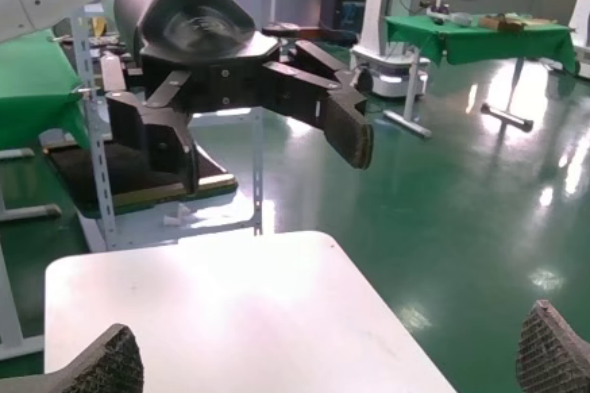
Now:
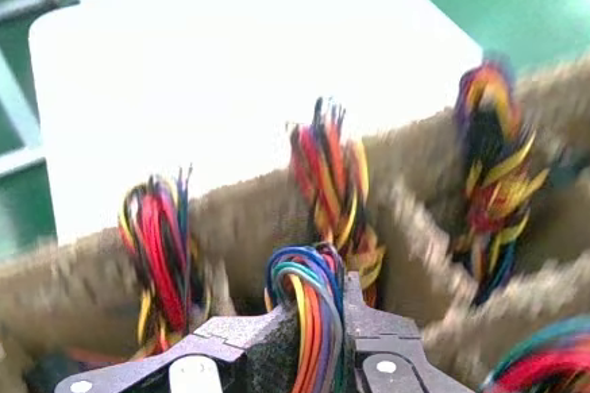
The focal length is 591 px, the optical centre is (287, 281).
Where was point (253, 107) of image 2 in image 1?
[230, 368]
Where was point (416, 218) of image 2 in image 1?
out of view
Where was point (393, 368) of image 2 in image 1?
out of view
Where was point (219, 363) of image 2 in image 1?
out of view
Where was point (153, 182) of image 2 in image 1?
out of view
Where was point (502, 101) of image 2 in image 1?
out of view
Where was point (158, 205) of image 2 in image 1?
out of view
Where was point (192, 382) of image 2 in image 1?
out of view
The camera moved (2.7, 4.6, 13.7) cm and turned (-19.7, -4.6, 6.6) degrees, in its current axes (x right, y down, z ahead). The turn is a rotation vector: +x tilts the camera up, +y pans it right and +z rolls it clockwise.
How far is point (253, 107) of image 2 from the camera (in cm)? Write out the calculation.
Same point in image 1: (230, 368)
Lens distortion: small
With the camera's turn undone = (230, 368) rotated by (19.7, 4.6, -6.6) degrees = (276, 166)
Parallax in y = 166 - 107 = 59 px
Pixels from centre = 166 - 281 = -115 px
Depth = (focal length * move down - pixels from centre * move ahead) / parallax = (591 * 4.6 - (-115) * 13.7) / 59 = (2718.6 - (-1575.5)) / 59 = 4294.1 / 59 = 72.8 cm
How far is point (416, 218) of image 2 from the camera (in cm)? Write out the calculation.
Same point in image 1: out of view, so can't triangulate
Depth by eye ~ 26.4 cm
